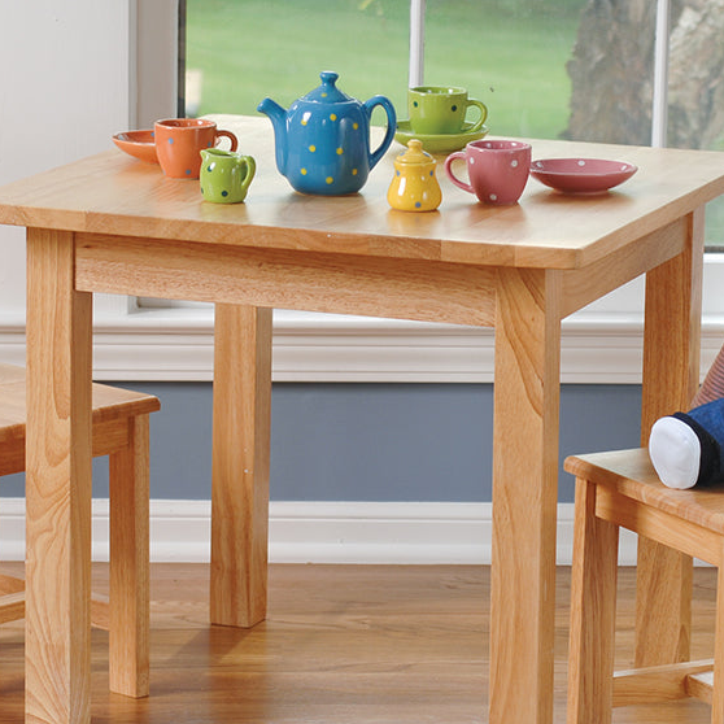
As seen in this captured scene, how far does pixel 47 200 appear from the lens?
4598mm

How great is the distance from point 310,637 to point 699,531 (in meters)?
1.61

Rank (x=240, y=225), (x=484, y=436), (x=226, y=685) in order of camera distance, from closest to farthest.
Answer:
(x=240, y=225)
(x=226, y=685)
(x=484, y=436)

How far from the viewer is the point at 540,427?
431cm

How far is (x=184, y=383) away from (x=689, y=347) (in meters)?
1.50

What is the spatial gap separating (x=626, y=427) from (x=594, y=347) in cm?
19

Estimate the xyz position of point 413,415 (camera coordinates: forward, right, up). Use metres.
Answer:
(6.53, 0.10, -0.10)

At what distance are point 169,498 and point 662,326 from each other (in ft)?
5.14

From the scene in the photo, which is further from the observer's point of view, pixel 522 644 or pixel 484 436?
pixel 484 436

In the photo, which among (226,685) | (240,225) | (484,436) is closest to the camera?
(240,225)

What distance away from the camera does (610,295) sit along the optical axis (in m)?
6.71

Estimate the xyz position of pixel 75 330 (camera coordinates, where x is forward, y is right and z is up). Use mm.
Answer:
(4709, -387, 43)

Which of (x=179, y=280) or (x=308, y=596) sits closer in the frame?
(x=179, y=280)

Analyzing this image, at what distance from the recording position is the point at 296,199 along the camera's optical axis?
4627mm

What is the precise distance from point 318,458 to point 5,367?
118 cm

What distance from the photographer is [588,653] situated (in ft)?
15.5

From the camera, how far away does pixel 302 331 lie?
639 cm

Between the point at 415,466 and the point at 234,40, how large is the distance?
0.87 metres

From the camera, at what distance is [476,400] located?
6532 mm

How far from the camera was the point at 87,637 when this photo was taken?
4.98 m

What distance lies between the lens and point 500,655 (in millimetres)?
4493

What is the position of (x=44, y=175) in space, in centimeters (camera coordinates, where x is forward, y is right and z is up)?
(498, -45, 27)
